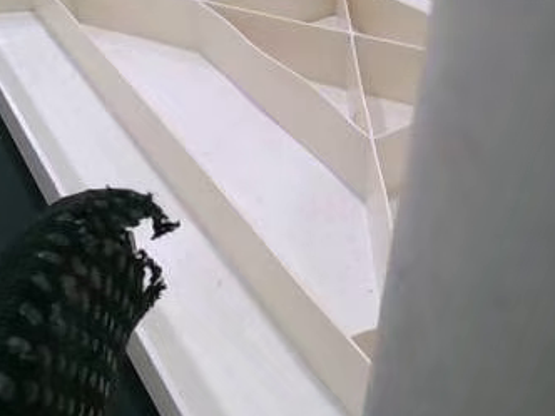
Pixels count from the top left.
the spot at pixel 97,161 depth estimate (mm)	280
direct distance the spot at pixel 144,39–the spot at pixel 47,398 (mm)	321
shallower of the spot at pixel 539,89 and the spot at pixel 144,39	spot at pixel 539,89
the spot at pixel 47,398 depth from viewpoint (mm)	68
depth at the spot at pixel 480,191 (mm)	61
depth of the spot at pixel 462,76 (mm)	61
